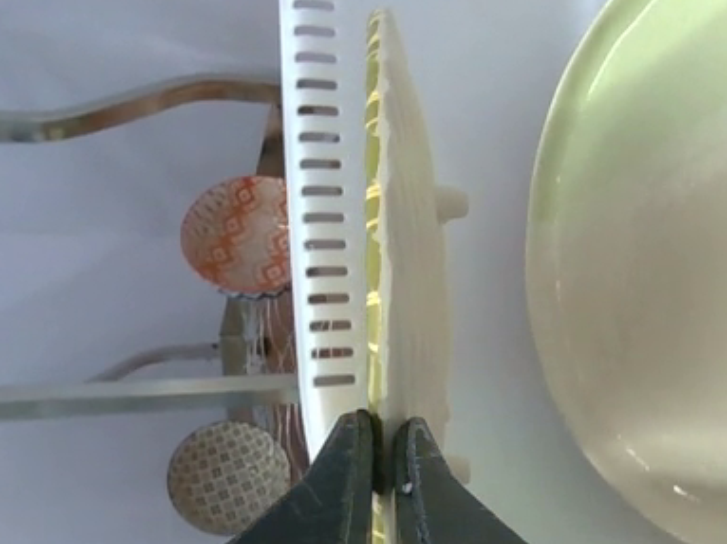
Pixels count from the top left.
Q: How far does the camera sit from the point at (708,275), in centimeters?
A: roughly 25cm
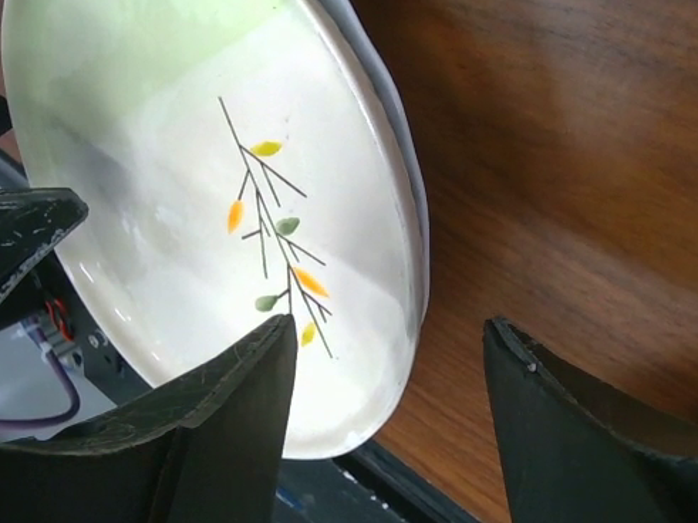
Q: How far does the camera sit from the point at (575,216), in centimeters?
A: roughly 18cm
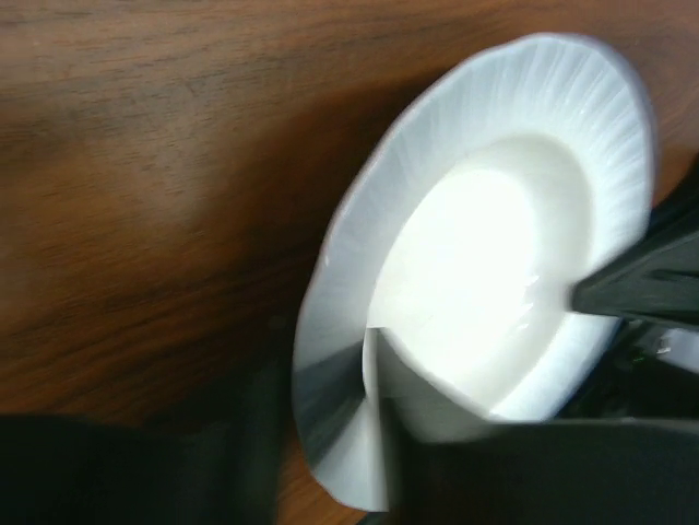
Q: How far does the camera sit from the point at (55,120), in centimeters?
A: roughly 10cm
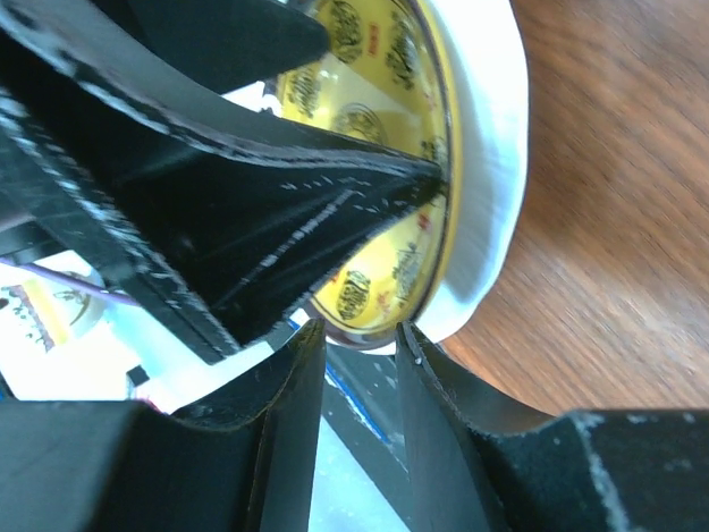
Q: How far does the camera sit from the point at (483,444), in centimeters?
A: roughly 4cm
